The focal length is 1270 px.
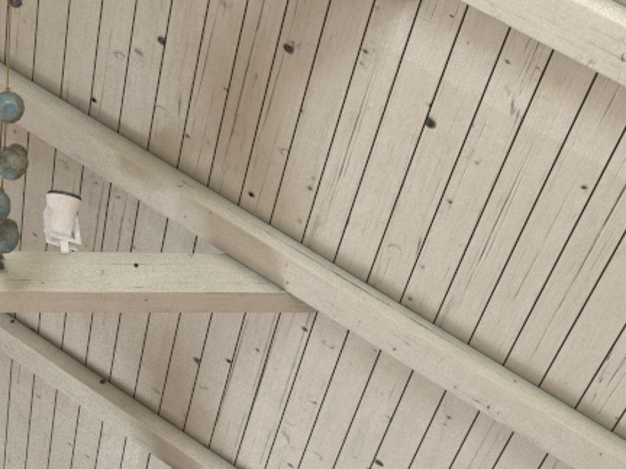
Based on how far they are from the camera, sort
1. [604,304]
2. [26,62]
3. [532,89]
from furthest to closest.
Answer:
[26,62] > [604,304] > [532,89]

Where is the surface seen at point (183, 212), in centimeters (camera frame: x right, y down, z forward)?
(-21, -4, 207)

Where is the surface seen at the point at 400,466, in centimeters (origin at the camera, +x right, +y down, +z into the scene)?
(15, 40, 217)

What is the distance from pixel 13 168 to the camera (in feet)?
5.48

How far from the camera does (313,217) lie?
6.50 ft

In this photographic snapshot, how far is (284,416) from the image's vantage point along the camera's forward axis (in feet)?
7.43

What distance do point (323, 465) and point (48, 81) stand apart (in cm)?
83

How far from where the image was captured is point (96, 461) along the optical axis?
269 cm

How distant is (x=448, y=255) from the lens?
6.16ft

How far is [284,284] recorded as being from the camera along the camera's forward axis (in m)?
2.03

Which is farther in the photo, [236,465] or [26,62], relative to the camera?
[236,465]

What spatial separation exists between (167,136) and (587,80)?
2.38ft

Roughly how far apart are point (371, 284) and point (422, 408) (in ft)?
0.78

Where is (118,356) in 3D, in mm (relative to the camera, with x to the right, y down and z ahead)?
(-378, 237, 2444)

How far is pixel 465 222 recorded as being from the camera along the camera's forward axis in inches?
72.1

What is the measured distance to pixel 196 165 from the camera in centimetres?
206

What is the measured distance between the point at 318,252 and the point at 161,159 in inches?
12.1

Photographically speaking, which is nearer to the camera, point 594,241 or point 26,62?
point 594,241

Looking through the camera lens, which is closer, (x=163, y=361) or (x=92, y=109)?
(x=92, y=109)

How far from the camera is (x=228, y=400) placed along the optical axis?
2.33 m

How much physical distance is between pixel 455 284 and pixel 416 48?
1.21ft

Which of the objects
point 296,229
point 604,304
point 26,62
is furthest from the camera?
point 26,62

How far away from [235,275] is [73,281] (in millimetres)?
261
